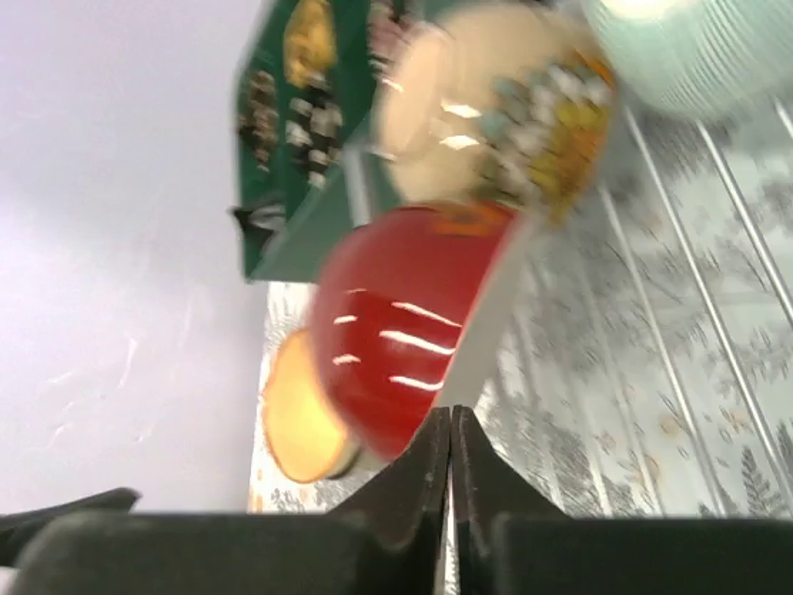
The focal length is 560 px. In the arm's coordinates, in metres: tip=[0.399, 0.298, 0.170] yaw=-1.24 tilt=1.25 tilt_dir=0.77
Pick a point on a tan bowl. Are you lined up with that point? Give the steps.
Tan bowl: pixel (492, 107)
Where the gripper would land if lowered straight down: (727, 427)
Offset right in the picture: about -0.028 m
Offset up in the picture: about 0.121 m
Picture right, in the arm's axes = (cos(yaw), sin(yaw)) = (cos(-1.24), sin(-1.24)) = (0.325, -0.946)
Picture up, in the arm's axes = (-sin(yaw), cos(yaw)) = (0.946, 0.325)
Move = offset right * picture right + offset up * picture up = -0.028 * (0.325, -0.946) + 0.121 * (0.946, 0.325) = (0.105, 0.066) m
Target = tip + move = (0.399, 0.298) + (0.105, 0.066) = (0.504, 0.364) m
Length of the move = sqrt(0.105^2 + 0.066^2) = 0.124 m
Lined up (within 0.02 m)? 0.124 >= 0.02, so no
